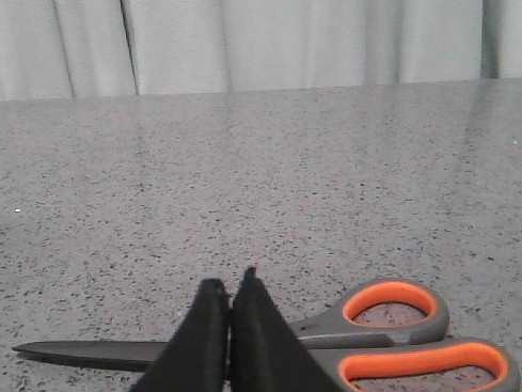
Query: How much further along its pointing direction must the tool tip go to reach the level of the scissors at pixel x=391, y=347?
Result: 0.075 m
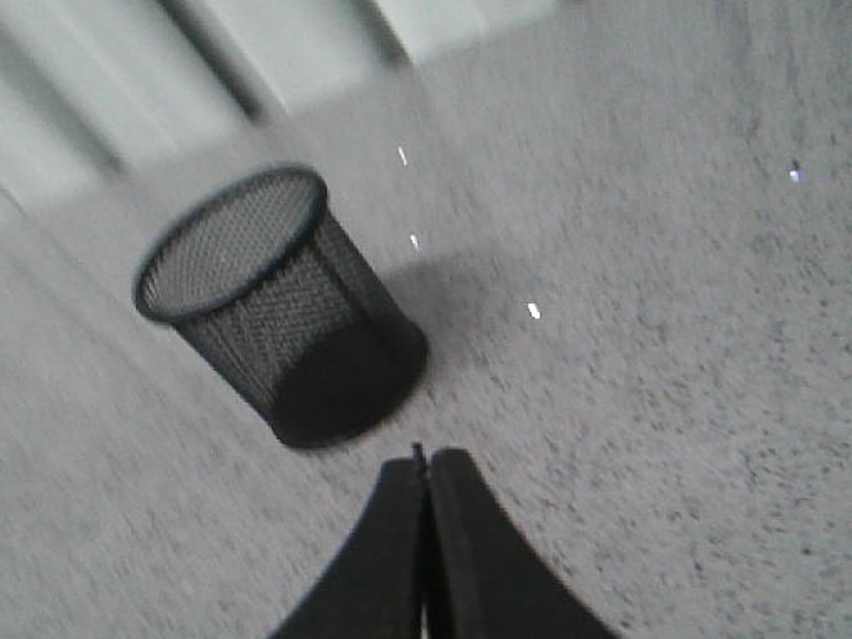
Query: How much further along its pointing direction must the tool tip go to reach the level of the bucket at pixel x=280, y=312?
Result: 0.189 m
